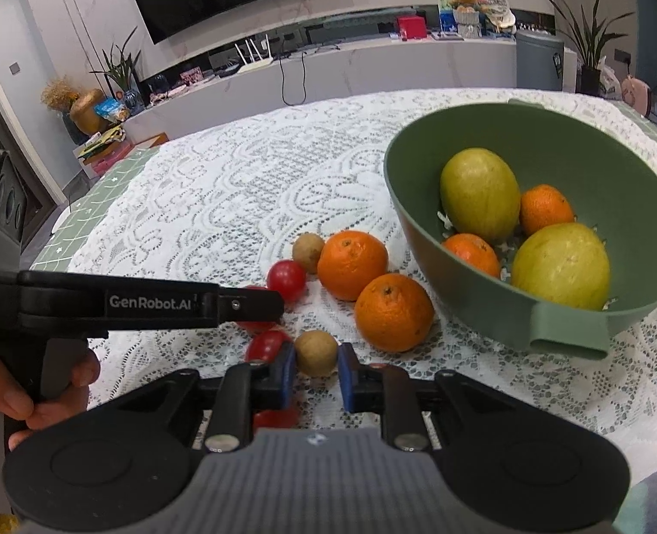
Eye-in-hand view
The camera's distance to point x=74, y=175 comes out to 204.5 cm.
Of the small brown round fruit at x=316, y=352 and the green bowl at x=551, y=318, the one farther from the camera is the small brown round fruit.
In terms of distance to the camera, between point x=359, y=313 and point x=83, y=363 the larger belongs to point x=359, y=313.
From where the picture was taken, point x=475, y=299 is about 12.5 cm away.
Between point x=59, y=314 and point x=131, y=181, the nearer to the camera turns out to be point x=59, y=314.
